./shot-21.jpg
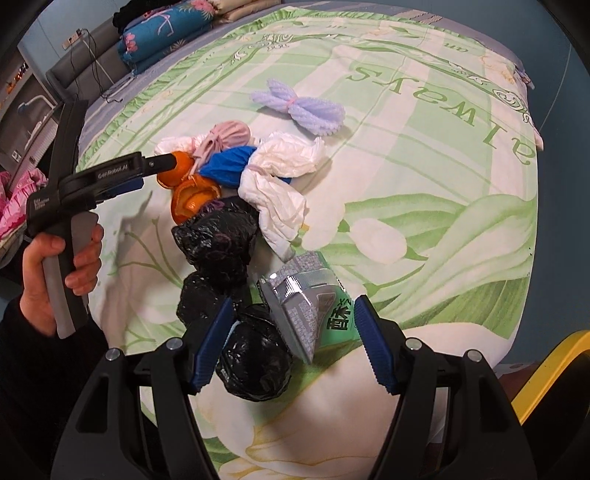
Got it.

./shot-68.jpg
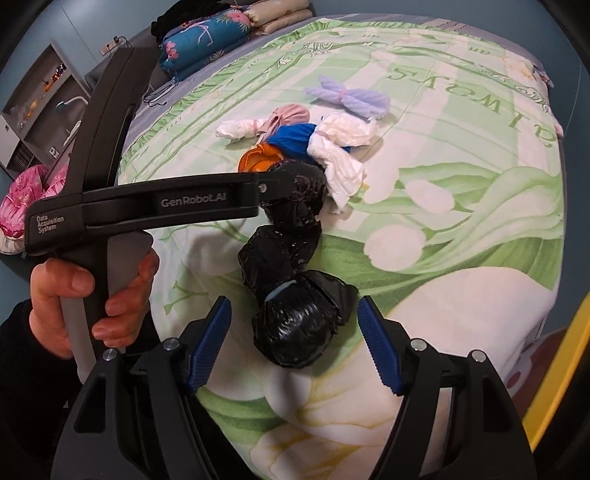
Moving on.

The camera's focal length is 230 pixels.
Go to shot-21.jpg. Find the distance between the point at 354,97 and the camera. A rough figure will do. Around 27 cm.
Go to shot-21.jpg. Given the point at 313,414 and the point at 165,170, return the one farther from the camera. The point at 165,170.
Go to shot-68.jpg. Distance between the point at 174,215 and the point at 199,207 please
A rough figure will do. Around 1 cm.
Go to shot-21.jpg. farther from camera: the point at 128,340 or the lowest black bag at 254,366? The point at 128,340.
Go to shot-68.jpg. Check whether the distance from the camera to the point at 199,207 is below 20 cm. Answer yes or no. Yes.
